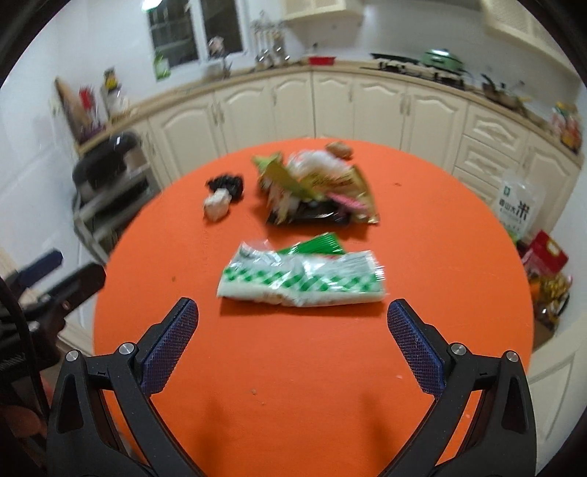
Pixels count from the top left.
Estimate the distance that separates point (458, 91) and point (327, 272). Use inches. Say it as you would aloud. fifty-four inches
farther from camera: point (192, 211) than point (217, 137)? no
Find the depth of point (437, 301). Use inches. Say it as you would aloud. seven inches
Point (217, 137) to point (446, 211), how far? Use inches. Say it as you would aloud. fifty-four inches
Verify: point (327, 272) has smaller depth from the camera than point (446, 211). yes
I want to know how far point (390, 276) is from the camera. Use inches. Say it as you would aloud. eight inches
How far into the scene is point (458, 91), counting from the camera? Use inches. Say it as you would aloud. thirty-one inches
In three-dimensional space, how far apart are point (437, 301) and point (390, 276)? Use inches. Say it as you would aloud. two inches
